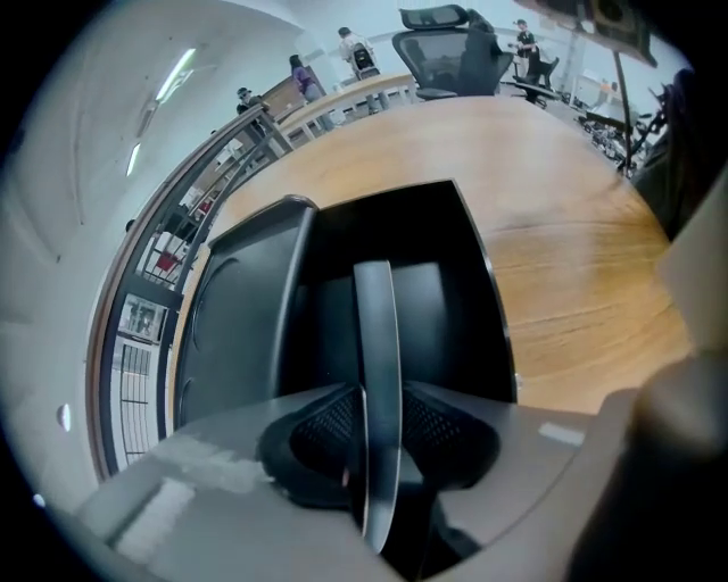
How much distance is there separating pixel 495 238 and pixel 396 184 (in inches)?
5.08

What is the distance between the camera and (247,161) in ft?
2.130

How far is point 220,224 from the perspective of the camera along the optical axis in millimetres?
351

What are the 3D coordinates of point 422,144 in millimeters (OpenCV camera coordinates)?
(85, -228, 205)

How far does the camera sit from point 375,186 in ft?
0.644

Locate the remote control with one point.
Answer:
[375,365]

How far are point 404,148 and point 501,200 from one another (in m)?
0.171

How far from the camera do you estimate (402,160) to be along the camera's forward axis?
7.96 inches

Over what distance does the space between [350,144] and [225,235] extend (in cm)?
29.3

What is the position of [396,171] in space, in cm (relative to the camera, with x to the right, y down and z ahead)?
(3.9, -16.4, 19.7)

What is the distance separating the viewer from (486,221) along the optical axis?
0.134 metres

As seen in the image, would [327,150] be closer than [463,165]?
No

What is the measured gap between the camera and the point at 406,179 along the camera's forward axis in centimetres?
18.5

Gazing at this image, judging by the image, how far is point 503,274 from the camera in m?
0.116

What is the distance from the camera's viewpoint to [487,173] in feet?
0.495

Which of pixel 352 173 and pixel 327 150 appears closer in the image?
pixel 352 173

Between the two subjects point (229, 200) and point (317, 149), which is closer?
point (317, 149)

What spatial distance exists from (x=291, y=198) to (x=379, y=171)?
160mm
